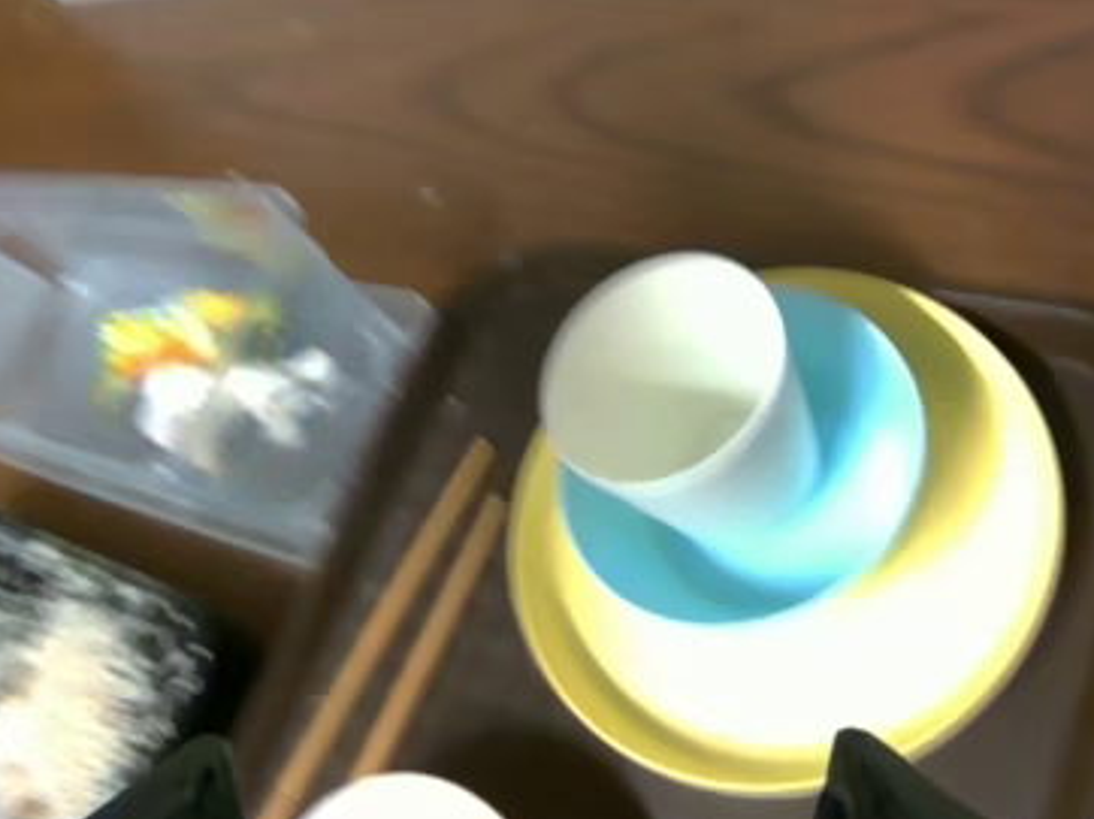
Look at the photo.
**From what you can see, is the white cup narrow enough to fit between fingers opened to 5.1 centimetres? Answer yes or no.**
No

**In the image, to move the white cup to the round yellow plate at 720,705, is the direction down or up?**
Down

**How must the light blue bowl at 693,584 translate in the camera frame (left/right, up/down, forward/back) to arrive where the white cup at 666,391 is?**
Left 1.5 centimetres, then up 6.2 centimetres, then back 3.7 centimetres

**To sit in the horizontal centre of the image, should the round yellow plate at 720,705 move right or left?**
Left

